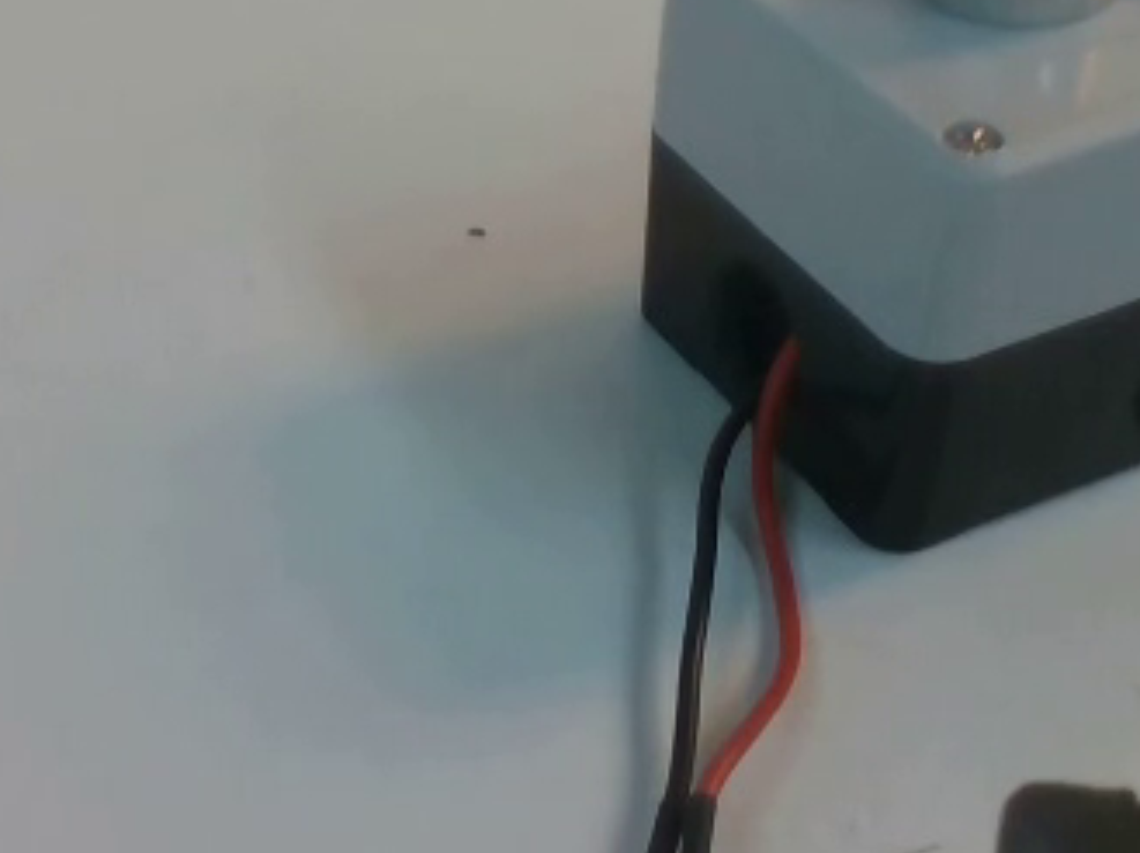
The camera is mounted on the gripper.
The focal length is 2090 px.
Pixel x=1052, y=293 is 1.7 inches above the table.
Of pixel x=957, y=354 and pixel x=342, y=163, pixel x=957, y=354 is higher.
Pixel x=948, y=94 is 2.7 inches above the table.
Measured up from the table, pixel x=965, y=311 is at 1.8 inches.
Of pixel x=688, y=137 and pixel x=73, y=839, pixel x=688, y=137 is higher.
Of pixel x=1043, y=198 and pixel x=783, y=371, pixel x=783, y=371 is lower.
